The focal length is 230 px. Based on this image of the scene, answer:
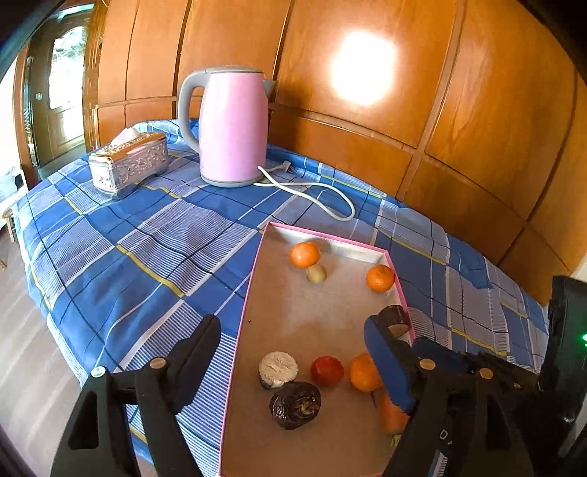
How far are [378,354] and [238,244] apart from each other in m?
0.25

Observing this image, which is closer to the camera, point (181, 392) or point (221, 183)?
point (181, 392)

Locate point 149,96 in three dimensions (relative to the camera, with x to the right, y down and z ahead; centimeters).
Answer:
(-55.0, -61.6, 57.4)

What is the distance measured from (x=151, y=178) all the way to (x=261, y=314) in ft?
1.35

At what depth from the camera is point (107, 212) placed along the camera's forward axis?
313mm

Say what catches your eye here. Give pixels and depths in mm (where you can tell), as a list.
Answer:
- silver tissue box (128, 163): 337 mm
- pink kettle (230, 124): 349 mm
- white cord (315, 200)
- blue checked cloth (147, 250): 270 mm
- red fruit (326, 370): 181 mm
- pink-rimmed tray (269, 324): 228 mm

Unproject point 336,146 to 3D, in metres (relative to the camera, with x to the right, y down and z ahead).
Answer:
(0.108, -0.265, 0.495)

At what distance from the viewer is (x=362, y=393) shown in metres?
0.19

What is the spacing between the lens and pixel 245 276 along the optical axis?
0.27m

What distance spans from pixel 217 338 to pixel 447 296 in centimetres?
39.1

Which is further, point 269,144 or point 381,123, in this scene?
point 269,144

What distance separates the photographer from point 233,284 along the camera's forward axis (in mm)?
261

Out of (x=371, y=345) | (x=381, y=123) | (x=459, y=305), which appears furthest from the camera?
(x=381, y=123)

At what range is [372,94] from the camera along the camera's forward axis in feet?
1.27

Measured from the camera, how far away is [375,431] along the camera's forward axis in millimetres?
157

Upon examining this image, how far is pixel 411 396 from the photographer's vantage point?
0.199 ft

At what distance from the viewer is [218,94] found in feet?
1.02

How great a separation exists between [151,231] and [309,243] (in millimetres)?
241
